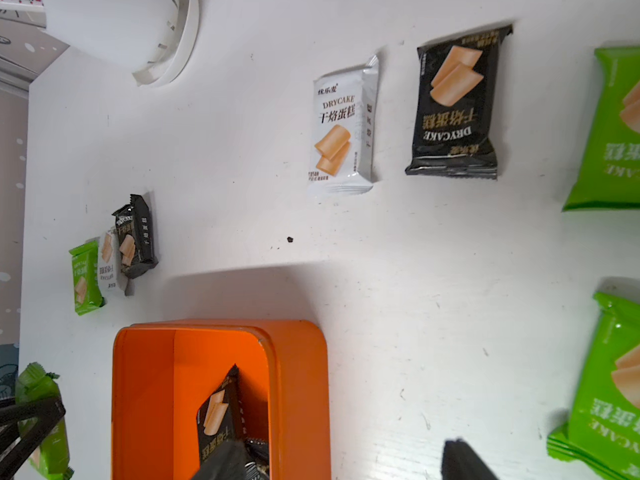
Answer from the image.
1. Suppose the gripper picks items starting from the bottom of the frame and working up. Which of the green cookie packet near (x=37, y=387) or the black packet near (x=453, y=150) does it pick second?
the black packet
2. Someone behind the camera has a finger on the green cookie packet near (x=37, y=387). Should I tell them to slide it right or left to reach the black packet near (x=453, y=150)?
right
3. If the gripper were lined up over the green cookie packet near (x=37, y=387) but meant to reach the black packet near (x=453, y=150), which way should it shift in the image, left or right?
right
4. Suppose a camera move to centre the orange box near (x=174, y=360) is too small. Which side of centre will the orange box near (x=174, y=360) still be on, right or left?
left
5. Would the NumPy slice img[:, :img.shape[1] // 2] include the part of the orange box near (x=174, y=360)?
yes
